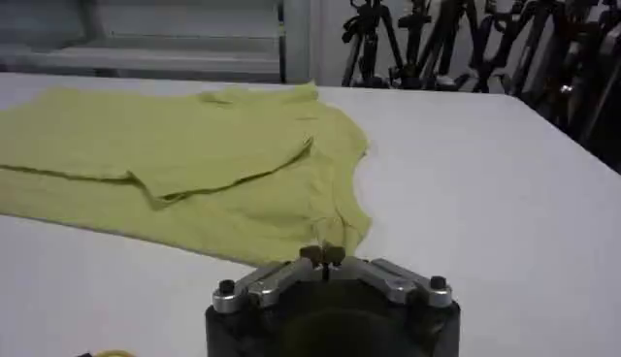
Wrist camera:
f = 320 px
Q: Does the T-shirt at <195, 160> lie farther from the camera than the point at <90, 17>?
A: No
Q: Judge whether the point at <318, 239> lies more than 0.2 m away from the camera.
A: Yes
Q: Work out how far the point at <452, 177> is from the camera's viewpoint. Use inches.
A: 13 in
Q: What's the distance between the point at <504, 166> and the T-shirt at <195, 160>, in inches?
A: 13 in
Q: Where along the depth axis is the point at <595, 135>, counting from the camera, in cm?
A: 105 cm
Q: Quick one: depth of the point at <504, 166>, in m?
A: 0.35 m
